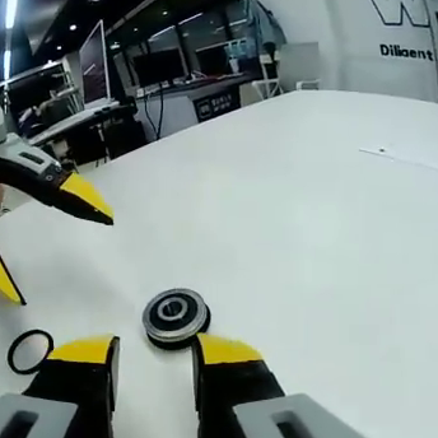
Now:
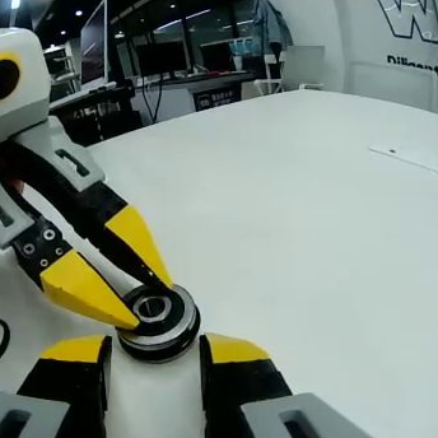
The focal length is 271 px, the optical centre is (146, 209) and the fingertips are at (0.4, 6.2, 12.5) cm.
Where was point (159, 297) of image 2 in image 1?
[178, 300]
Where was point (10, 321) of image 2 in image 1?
[52, 331]
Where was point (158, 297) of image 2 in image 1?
[177, 300]
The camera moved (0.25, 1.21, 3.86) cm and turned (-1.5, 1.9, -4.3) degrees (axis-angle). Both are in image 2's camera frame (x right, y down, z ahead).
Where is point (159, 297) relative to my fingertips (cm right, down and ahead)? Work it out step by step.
In image 1: (178, 300)
Lens distortion: small
Corrected for the turn = (178, 300) rotated by (1.5, -1.9, 4.3) degrees = (162, 294)
Disparity in x = 162 − 159 = 3 px, too small to triangulate
Depth ≈ 13.1 cm
Right of the camera ≈ 0.7 cm
Down from the camera ≈ 4.4 cm
From the fingertips = (right, down, depth) − fingertips = (0.7, 4.4, 13.1) − (0.4, 6.2, 12.5) = (0.3, -1.8, 0.6) cm
Between the fingers? maybe
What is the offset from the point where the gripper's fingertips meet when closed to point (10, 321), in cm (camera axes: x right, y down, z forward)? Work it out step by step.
In image 1: (52, 331)
Lens distortion: too large to triangulate
Depth ≈ 15.8 cm
Right of the camera ≈ -9.3 cm
Down from the camera ≈ 7.7 cm
From the fingertips = (right, down, depth) − fingertips = (-9.3, 7.7, 15.8) − (0.4, 6.2, 12.5) = (-9.7, 1.5, 3.3) cm
Between the fingers? no
